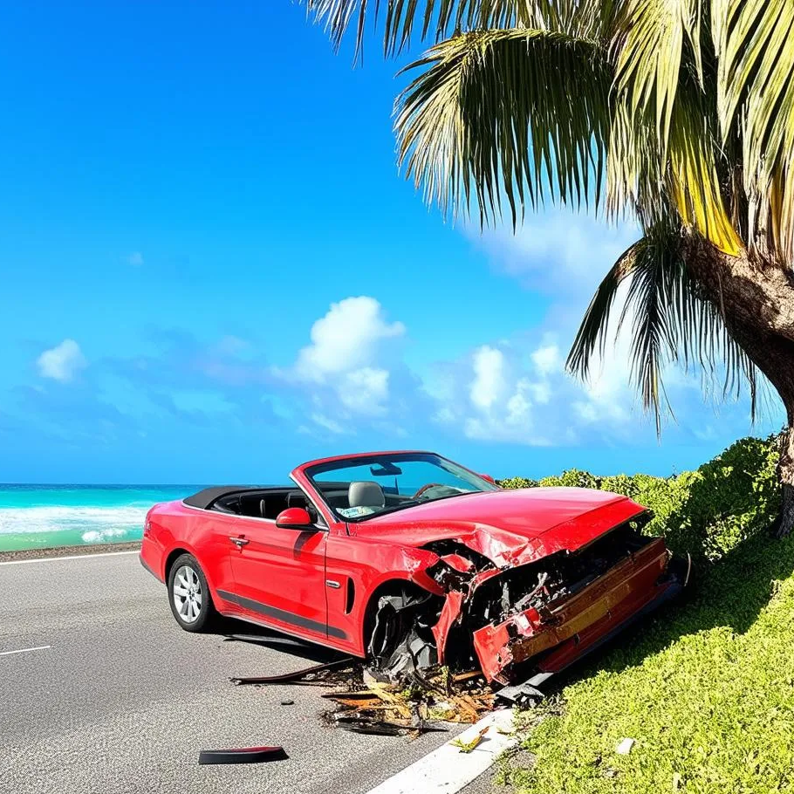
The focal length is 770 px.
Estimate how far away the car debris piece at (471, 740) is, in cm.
455.5
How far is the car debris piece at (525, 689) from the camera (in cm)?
494.5
